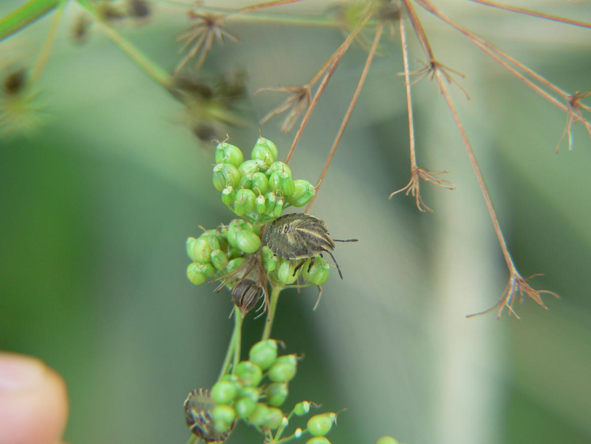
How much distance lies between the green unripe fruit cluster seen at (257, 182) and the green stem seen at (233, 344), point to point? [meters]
0.020 metres.

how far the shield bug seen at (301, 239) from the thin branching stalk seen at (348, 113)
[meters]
0.021 metres.

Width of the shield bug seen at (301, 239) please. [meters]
0.007 metres.

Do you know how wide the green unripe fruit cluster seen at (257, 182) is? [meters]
0.011 metres.

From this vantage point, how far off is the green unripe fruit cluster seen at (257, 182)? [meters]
0.065 metres.

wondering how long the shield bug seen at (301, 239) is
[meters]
0.010 metres.

